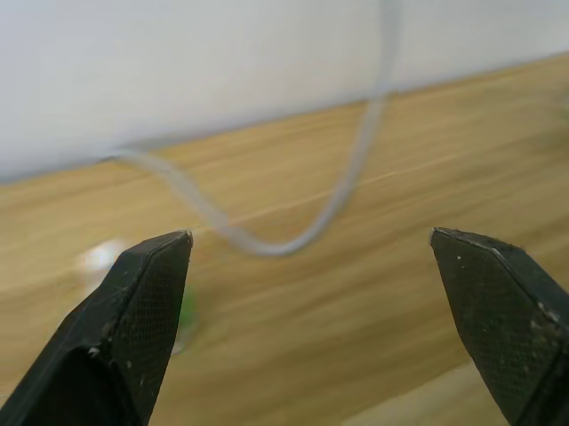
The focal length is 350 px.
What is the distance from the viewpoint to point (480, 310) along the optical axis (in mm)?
77

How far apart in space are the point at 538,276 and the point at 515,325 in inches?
0.41

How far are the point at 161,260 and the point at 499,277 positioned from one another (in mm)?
71

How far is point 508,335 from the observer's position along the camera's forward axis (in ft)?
0.22

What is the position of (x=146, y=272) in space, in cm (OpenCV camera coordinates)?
(-2.8, 1.2, 7.0)

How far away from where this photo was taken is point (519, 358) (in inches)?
2.56

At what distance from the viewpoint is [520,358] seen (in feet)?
0.21

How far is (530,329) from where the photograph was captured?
0.06m

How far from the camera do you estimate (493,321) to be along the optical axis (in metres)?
0.07

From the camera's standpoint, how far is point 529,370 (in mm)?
63

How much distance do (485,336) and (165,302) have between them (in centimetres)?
7.1

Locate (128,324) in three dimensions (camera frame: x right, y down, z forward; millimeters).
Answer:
(-28, 20, 62)

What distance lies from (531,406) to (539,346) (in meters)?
0.01

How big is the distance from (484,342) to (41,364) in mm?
85

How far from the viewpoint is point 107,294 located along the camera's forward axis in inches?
2.54

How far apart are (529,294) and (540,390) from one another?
1.7 centimetres

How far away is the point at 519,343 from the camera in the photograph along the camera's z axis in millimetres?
65

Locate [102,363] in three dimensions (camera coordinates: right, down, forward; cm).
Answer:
(-3.0, 2.5, 5.7)
